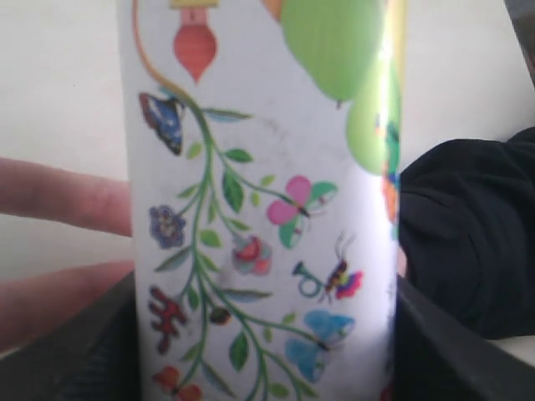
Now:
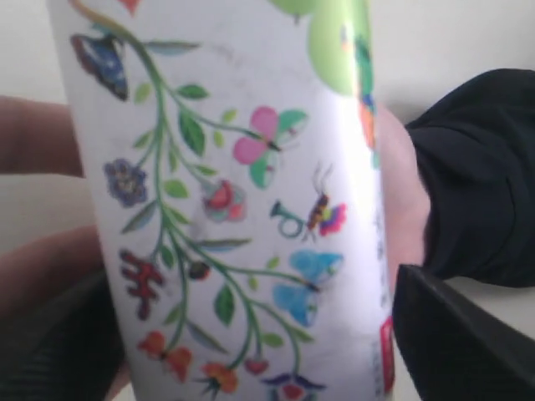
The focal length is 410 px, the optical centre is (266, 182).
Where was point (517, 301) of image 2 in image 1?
hidden
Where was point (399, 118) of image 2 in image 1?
hidden
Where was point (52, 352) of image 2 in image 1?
on the gripper
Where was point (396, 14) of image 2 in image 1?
hidden
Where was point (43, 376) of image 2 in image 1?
on the gripper
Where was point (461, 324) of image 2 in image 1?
on the gripper
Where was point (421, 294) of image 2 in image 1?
on the gripper
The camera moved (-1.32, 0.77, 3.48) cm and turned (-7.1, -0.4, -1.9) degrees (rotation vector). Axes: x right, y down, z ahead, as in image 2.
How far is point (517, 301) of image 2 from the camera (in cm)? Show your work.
In image 1: hidden, so can't triangulate
Estimated depth ≈ 34.6 cm
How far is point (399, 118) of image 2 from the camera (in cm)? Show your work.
In image 1: hidden, so can't triangulate
Estimated depth ≈ 29.7 cm
